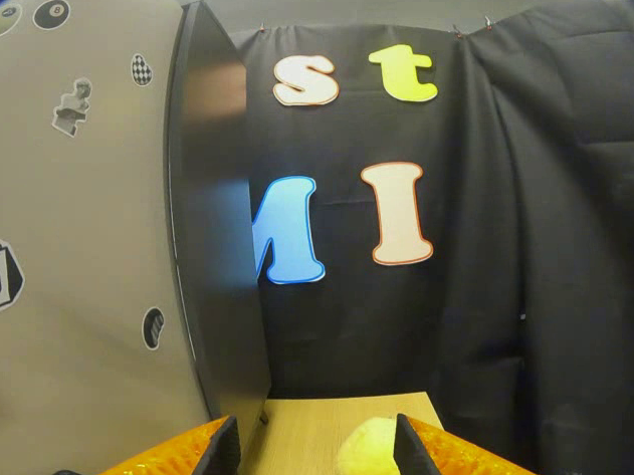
[request] The sticker-covered cabinet door seen at (55, 253) further away than the spot at (254, 153)? True or false?
[reply] False.
[request] How far does the sticker-covered cabinet door seen at (55, 253) sit from the spot at (400, 387)?
[reply] 91 centimetres.
[request] Which is the more faraway one, the spot at (342, 109) or the spot at (589, 203)?
[reply] The spot at (342, 109).
[request] For this image, determine the depth of the spot at (400, 387).
[reply] 81 centimetres.
[request] Depth of the spot at (280, 460) from the viewer?
[reply] 50 centimetres.
[request] the spot at (135, 99) vs the spot at (515, 392), which is further away
[reply] The spot at (515, 392).
